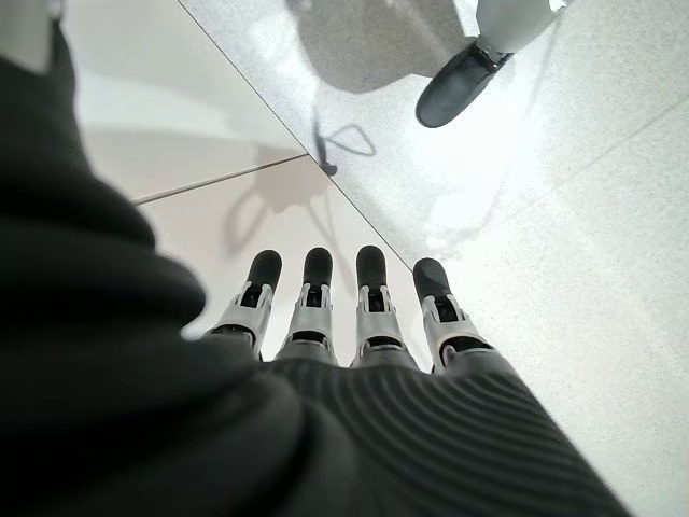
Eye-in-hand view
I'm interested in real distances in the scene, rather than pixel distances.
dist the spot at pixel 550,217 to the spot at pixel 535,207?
About 2.8cm.
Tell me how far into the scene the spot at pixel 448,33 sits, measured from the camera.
About 44.4cm.
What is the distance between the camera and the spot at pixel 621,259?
About 49.5cm.
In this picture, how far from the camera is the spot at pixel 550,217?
About 49.8cm.
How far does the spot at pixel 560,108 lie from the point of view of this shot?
About 44.7cm.
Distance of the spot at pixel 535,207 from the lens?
About 49.8cm.
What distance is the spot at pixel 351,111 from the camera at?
About 51.0cm.
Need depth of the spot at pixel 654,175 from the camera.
About 44.6cm.
